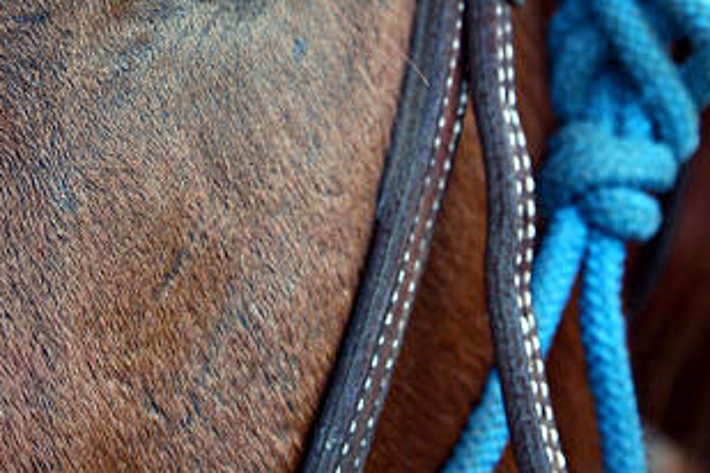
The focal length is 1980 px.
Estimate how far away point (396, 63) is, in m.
0.520
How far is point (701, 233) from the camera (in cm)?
65.3
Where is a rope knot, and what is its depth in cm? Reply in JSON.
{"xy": [607, 180], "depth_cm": 53.5}
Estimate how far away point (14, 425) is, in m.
0.460
